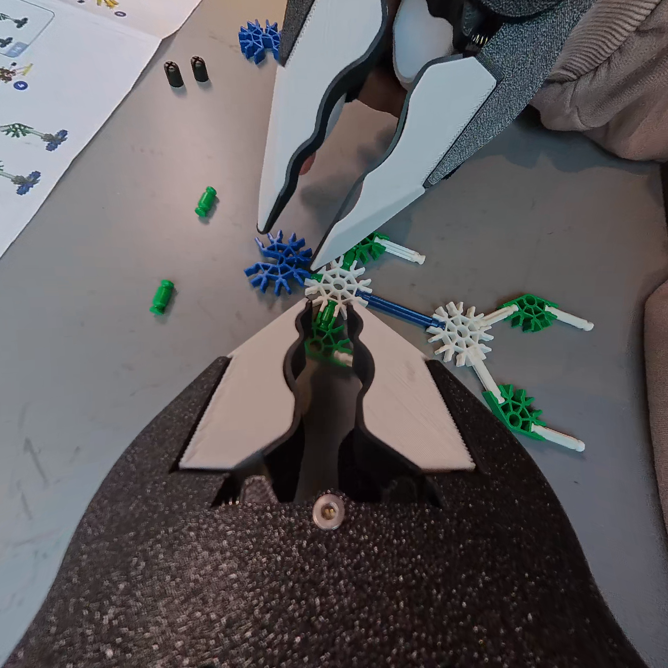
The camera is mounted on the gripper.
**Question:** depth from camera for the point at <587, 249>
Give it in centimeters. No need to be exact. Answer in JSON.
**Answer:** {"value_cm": 20}

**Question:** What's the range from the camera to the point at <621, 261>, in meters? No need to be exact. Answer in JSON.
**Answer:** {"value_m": 0.20}

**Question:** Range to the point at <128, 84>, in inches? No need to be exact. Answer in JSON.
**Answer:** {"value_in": 7}

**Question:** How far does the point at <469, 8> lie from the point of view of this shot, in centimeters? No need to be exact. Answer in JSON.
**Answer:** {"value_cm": 10}

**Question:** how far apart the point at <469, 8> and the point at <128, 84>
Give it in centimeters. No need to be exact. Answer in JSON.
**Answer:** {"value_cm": 20}

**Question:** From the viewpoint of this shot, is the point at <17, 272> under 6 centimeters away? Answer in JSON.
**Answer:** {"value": false}

